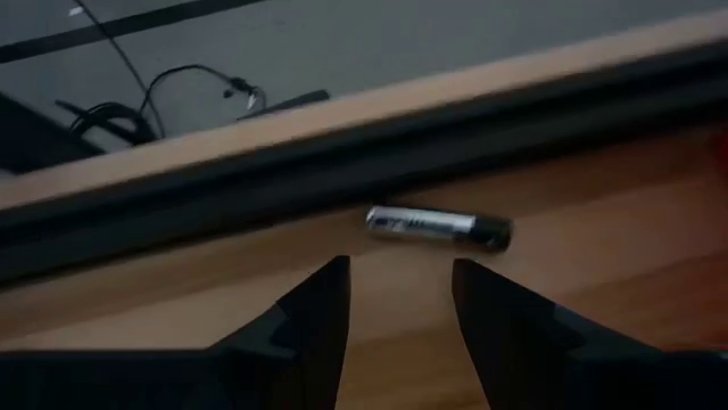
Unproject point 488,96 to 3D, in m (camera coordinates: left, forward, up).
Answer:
(-0.035, 0.105, 0.032)

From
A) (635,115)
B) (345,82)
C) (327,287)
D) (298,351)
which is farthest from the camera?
(345,82)

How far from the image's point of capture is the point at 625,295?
4.24 inches

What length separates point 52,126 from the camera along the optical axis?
0.182 m

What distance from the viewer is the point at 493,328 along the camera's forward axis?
3.12 inches

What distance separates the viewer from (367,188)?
10.8cm

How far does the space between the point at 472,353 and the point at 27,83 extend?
1545 millimetres

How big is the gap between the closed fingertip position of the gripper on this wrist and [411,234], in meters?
0.013

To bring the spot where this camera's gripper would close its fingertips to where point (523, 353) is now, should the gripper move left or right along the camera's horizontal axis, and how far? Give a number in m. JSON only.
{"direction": "right", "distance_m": 0.019}

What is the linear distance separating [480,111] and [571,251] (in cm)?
5.1

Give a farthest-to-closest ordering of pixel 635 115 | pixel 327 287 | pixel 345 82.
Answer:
pixel 345 82 → pixel 635 115 → pixel 327 287

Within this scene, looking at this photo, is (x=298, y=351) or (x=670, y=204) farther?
(x=670, y=204)

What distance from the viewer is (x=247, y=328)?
6.4 centimetres

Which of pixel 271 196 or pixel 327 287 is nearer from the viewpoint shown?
pixel 327 287

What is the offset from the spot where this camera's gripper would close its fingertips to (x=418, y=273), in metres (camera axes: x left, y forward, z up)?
(-0.006, 0.004, -0.001)

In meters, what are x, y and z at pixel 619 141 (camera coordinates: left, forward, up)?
(-0.081, 0.117, 0.021)

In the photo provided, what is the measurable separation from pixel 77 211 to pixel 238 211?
5.0 centimetres

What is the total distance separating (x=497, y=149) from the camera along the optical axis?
10.5cm

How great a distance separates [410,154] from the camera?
106 millimetres

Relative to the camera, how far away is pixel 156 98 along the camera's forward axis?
1.052m

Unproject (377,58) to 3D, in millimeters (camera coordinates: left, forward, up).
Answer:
(-29, 1010, 411)

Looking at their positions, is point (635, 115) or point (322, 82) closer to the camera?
point (635, 115)

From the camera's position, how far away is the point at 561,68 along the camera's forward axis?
0.120 meters

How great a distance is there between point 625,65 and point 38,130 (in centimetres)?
23.5

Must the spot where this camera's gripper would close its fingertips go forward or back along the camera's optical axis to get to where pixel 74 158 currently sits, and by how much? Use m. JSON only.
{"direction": "forward", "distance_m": 0.066}

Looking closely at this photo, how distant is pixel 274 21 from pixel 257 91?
0.835 feet

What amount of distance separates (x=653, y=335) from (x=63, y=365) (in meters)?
0.133
